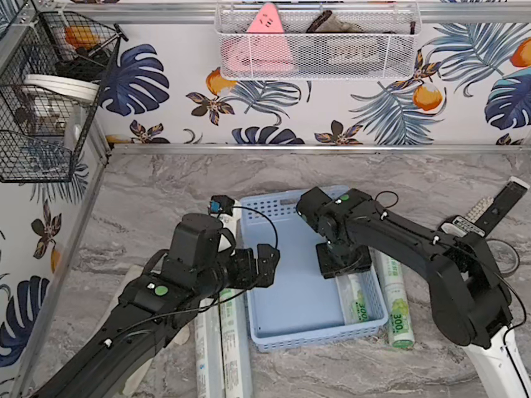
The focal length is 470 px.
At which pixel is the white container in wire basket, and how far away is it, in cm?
(70, 108), 81.9 cm
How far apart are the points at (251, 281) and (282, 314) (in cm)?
24.4
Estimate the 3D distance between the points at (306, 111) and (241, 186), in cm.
25.5
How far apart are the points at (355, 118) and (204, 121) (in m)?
0.398
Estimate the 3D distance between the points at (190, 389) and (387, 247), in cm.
46.2
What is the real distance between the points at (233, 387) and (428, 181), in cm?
68.0
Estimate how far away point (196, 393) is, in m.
0.819
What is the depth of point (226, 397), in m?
0.816
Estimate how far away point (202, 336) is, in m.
0.869
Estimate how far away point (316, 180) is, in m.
1.178
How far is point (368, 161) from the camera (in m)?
1.213
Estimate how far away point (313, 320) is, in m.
0.923
